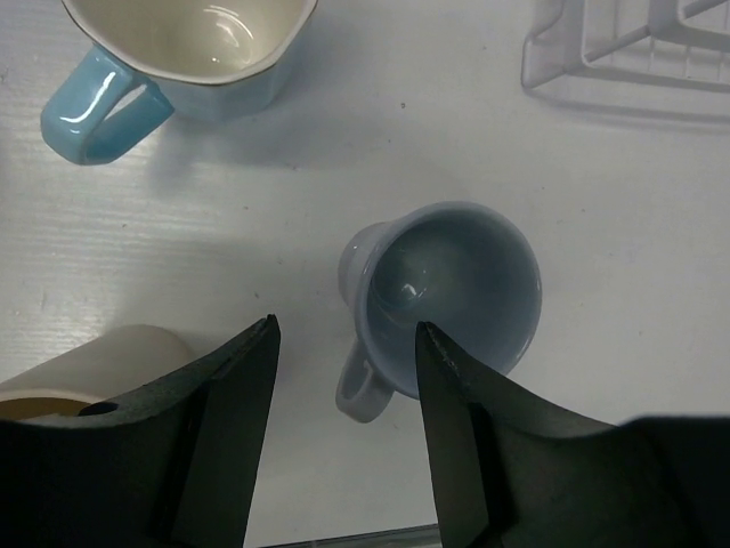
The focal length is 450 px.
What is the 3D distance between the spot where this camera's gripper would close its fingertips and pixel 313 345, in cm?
13.0

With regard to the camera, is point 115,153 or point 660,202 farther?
point 660,202

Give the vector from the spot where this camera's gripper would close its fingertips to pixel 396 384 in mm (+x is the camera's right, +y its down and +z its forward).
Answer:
(20, 27, 36)

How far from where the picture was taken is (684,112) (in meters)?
0.318

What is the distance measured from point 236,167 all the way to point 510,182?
173 mm

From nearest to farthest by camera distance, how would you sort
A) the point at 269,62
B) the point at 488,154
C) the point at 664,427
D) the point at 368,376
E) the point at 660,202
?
the point at 664,427, the point at 269,62, the point at 368,376, the point at 488,154, the point at 660,202

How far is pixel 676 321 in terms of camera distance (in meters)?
0.343

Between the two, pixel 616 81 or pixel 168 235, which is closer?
pixel 168 235

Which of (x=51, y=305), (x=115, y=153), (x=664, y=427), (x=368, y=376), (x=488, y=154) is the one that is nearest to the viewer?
(x=664, y=427)

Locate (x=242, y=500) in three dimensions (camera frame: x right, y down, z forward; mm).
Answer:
(-30, 55, 110)

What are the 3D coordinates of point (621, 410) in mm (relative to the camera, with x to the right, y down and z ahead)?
(199, 103, 342)

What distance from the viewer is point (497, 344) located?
20.4 centimetres

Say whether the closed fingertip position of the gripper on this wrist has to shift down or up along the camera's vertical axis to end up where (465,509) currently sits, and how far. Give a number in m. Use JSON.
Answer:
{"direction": "down", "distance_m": 0.023}

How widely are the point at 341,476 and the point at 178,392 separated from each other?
235mm

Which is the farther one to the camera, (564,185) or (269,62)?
(564,185)

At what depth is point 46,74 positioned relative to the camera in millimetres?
221

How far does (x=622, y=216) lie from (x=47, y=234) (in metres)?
0.362

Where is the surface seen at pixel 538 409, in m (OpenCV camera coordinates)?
(0.031, 0.023, 0.078)

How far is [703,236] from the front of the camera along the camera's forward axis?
0.338 metres

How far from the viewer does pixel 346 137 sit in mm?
262

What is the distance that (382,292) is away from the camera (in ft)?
0.856

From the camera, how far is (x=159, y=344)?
0.720 ft

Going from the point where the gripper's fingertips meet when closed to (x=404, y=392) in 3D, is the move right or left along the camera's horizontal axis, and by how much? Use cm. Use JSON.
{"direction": "right", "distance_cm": 2.3}

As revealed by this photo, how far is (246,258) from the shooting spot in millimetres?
257

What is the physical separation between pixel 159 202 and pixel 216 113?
0.210 ft

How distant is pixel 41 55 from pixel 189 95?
0.121 metres

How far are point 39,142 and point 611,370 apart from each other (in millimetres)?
394
